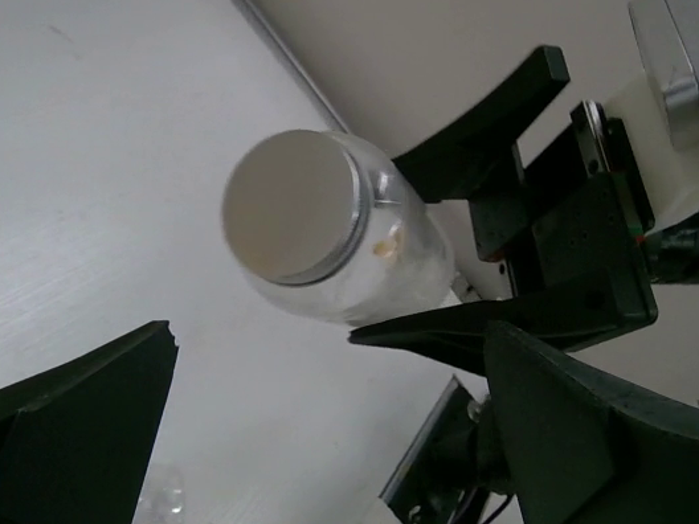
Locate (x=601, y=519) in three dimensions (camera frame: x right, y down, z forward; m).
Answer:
(0.040, 0.041, 0.080)

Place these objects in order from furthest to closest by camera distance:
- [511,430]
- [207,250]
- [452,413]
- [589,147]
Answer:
[452,413] → [207,250] → [589,147] → [511,430]

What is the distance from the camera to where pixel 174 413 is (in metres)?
0.438

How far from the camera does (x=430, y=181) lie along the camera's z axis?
0.876 ft

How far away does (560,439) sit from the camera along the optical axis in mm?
96

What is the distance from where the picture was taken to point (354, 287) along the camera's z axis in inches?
6.93

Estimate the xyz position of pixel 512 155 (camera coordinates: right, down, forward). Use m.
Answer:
(0.080, -0.052, 0.255)

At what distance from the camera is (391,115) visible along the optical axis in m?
0.751

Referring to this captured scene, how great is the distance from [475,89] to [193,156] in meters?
0.363

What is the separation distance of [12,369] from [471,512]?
1.615 ft

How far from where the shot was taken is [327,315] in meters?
0.191

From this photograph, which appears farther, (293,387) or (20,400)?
(293,387)

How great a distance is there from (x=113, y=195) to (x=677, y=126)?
45.8cm

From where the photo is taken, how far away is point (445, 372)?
66.6 cm

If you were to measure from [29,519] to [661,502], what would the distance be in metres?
0.094

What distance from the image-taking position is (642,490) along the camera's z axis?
6.9cm

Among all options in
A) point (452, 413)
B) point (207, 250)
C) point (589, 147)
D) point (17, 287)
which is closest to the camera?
point (589, 147)

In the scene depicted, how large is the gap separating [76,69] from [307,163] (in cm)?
46.1

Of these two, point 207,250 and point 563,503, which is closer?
point 563,503

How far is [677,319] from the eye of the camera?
0.681 meters

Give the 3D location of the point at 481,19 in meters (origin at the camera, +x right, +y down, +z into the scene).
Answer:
(0.157, -0.290, 0.622)

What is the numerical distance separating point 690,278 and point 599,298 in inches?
3.55

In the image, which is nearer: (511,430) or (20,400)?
(20,400)
